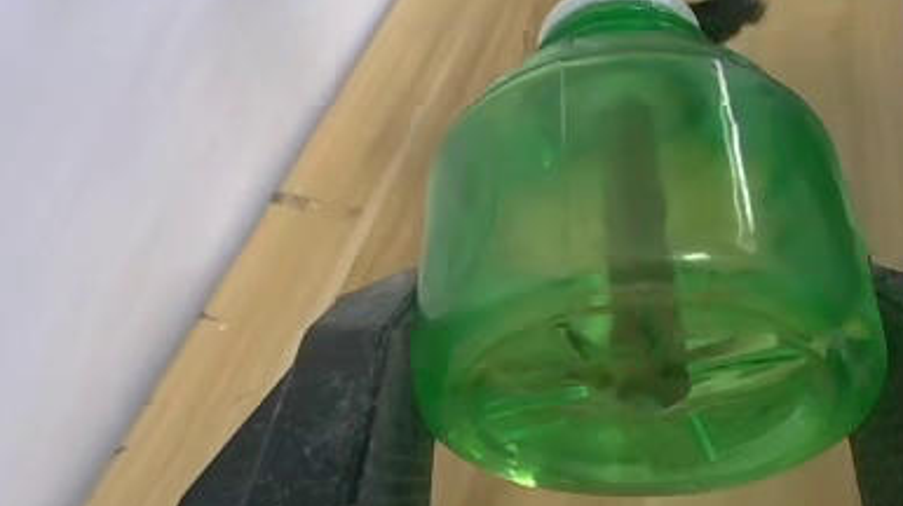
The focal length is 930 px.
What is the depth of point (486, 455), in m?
0.088
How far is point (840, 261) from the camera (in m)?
0.078
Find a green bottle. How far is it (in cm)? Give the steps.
Pixel: (578, 375)
Endpoints: (425, 237), (859, 237)
Apparent size = 859 − 425 = 434 px
Actual size ≈ 3.9 cm
Depth = focal length × actual size / apparent size = 930 × 3.9 / 434 = 8.4 cm
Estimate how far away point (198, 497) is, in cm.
6.3
